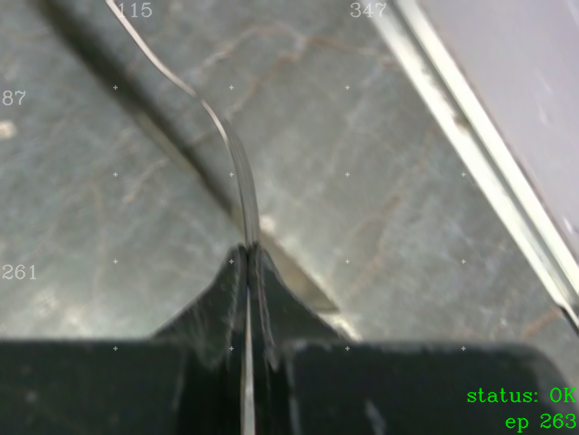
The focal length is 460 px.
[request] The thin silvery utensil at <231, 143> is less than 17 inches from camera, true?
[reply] Yes
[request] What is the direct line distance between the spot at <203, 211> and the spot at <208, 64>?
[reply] 2.4 inches
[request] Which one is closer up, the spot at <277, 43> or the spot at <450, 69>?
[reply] The spot at <277, 43>
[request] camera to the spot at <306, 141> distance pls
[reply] 7.9 inches
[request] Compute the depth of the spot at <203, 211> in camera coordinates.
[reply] 7.7 inches
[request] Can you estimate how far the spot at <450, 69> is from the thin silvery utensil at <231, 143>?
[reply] 5.4 inches
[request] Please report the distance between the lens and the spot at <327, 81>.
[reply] 7.8 inches
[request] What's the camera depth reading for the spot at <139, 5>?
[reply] 6.9 inches
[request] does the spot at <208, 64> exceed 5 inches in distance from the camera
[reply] Yes
